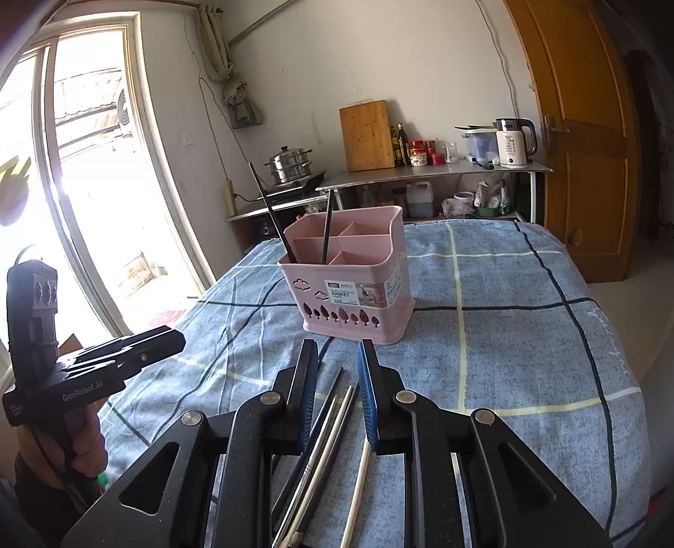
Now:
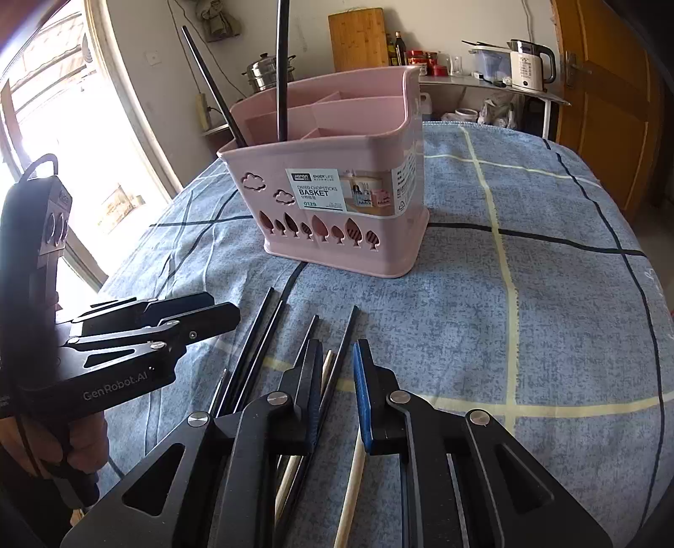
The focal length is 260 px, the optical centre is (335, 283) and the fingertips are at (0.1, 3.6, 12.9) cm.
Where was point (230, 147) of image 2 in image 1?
[285, 260]
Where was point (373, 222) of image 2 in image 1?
[375, 311]
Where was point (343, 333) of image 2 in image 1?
[358, 376]
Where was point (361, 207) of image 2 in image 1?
[368, 303]
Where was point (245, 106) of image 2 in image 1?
[293, 229]
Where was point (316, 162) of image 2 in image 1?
[342, 277]
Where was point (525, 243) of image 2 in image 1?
[480, 314]
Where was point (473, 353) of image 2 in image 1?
[436, 382]
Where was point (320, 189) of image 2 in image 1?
[344, 292]
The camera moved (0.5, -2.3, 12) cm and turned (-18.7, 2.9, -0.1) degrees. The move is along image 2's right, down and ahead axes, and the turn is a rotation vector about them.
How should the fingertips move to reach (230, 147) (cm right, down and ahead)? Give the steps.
Match in image 1: (285, 260)
Lens distortion: too large to triangulate
Estimated depth ≈ 18.1 cm
Right of the camera ≈ -8.6 cm
Down from the camera ≈ -11.2 cm
Offset = (right, down, depth) - fingertips = (-8.6, -11.2, 18.1) - (0.1, 3.6, 12.9) = (-8.7, -14.8, 5.2) cm
If I closed now, would that point be between the fingertips? no
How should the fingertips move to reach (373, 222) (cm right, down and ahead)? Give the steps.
Match in image 1: (375, 311)
Lens distortion: too large to triangulate
Estimated depth ≈ 16.2 cm
Right of the camera = (x - centre x) × depth / focal length = (373 - 335) × 16.2 / 260 = 2.4 cm
Down from the camera = (y - centre y) × depth / focal length = (222 - 283) × 16.2 / 260 = -3.8 cm
Offset = (right, down, depth) - fingertips = (2.4, -3.8, 16.2) - (0.1, 3.6, 12.9) = (2.3, -7.4, 3.3) cm
If I closed now, would that point be between the fingertips? no
